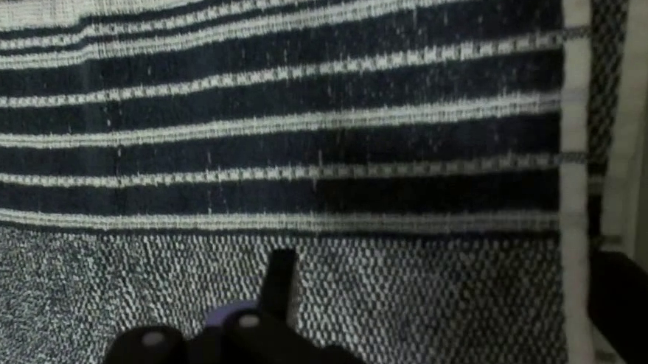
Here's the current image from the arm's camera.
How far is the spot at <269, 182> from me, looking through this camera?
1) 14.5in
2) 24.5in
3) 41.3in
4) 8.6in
4)
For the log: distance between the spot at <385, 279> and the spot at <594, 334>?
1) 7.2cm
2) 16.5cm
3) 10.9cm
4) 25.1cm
1)
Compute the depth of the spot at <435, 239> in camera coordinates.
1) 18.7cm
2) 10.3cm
1)
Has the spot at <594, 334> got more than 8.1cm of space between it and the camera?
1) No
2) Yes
2)
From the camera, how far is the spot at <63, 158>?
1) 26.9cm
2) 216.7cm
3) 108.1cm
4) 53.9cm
1)
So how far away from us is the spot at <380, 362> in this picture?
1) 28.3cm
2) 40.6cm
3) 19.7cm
3)
